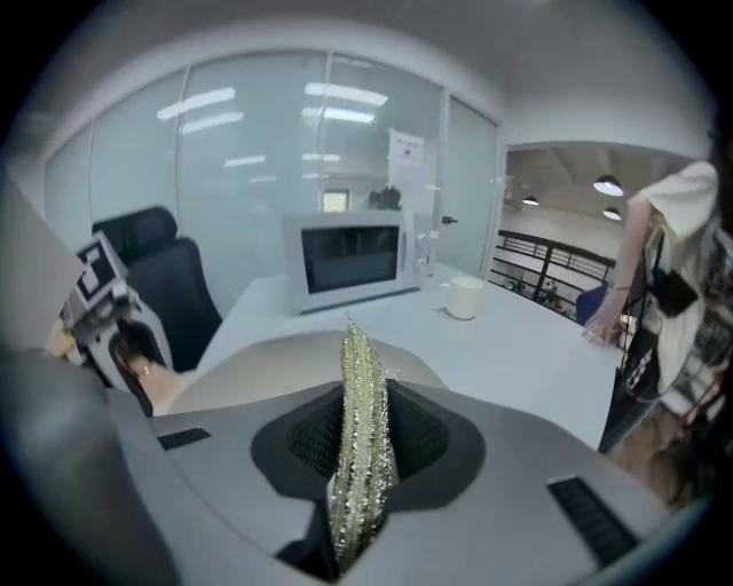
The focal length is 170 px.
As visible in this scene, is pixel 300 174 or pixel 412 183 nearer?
pixel 300 174

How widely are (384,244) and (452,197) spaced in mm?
1553

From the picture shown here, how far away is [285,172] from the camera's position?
97.8cm

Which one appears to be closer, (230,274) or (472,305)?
(472,305)

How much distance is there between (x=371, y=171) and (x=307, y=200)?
21.37 inches

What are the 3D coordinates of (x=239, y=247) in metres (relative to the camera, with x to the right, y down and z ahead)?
(-0.940, -0.324, 1.049)

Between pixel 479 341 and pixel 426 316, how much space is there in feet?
0.471

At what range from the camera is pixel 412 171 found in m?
1.288

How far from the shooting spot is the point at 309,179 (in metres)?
1.054

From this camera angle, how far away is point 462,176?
1.469 metres

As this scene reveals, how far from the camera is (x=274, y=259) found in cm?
117.3

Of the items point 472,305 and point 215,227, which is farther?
point 215,227

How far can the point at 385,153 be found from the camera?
3.793ft

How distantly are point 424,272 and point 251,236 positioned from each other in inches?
46.51

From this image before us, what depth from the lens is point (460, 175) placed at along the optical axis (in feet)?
4.788

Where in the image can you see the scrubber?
(361, 422)

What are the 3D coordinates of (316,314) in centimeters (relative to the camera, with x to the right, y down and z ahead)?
(-14.4, 5.6, 44.4)

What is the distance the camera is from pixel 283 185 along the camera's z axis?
1.010m
